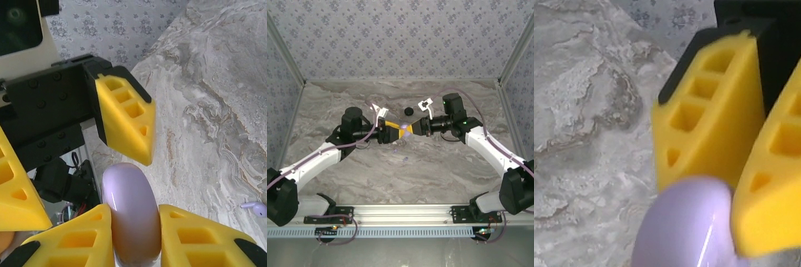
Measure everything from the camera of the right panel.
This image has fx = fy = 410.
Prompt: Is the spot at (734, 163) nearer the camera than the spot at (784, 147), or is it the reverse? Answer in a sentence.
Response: The spot at (784, 147) is in front.

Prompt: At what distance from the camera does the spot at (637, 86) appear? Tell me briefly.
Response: Somewhere near 566 mm.

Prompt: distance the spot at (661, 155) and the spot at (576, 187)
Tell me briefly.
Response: Roughly 292 mm in a straight line.

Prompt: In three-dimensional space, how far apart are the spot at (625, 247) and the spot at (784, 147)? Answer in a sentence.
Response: My estimate is 305 mm.

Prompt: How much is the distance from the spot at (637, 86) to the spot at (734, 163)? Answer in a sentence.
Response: I'd say 436 mm.

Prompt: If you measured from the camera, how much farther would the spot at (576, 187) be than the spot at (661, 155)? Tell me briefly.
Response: 276 mm behind.

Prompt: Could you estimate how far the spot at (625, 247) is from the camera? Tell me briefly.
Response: 391 mm.

